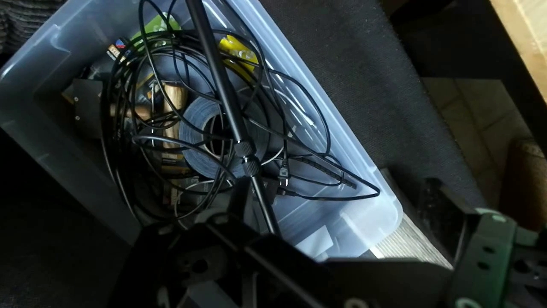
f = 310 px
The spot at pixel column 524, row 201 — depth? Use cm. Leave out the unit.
100.2

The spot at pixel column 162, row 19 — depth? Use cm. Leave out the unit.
50.1

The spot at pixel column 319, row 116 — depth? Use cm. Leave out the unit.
49.1

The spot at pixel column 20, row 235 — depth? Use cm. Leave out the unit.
38.5

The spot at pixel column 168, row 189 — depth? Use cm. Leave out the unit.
59.4

